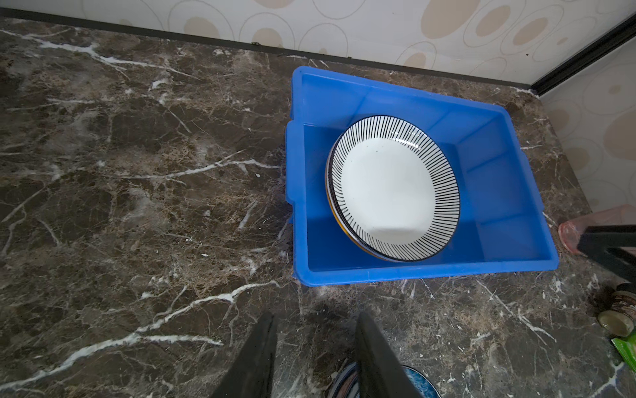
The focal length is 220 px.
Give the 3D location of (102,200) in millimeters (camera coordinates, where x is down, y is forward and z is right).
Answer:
(1, 266, -254)

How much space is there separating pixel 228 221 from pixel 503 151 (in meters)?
0.440

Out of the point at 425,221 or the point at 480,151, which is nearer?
the point at 425,221

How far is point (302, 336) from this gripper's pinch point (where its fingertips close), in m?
0.218

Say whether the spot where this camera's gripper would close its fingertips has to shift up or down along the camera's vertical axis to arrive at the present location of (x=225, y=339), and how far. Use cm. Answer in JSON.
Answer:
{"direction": "down", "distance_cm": 10.1}

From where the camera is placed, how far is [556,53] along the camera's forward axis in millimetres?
553

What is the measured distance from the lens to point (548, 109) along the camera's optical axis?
0.634 m

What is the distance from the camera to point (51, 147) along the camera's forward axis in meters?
0.267

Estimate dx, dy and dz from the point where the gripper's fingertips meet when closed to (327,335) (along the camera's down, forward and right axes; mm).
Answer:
(114, 195, 16)

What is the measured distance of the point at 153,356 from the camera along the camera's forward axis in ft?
0.780

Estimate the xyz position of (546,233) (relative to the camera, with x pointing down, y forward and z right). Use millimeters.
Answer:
(45, 309, 321)

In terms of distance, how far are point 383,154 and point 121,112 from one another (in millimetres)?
377

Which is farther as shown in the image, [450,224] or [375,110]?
[375,110]

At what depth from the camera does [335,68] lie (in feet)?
1.404

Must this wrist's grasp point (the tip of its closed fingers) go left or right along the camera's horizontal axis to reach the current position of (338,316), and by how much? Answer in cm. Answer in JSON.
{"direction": "right", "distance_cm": 3.2}

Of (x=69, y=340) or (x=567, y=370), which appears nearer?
(x=69, y=340)

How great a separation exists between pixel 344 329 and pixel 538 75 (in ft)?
2.658

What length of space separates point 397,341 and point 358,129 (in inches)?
11.25

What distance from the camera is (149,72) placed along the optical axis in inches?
12.89

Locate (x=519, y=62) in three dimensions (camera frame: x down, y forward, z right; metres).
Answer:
(-0.321, 0.561, 0.515)

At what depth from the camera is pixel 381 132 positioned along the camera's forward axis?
0.348 m

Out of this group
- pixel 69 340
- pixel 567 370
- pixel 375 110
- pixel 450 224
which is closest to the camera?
pixel 69 340

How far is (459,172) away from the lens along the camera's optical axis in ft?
1.406

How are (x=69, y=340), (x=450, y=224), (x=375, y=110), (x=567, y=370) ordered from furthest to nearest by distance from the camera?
(x=567, y=370), (x=375, y=110), (x=450, y=224), (x=69, y=340)

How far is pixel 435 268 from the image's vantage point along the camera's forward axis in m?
0.244

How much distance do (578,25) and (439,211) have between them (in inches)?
22.08

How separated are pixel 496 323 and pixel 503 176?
22.3cm
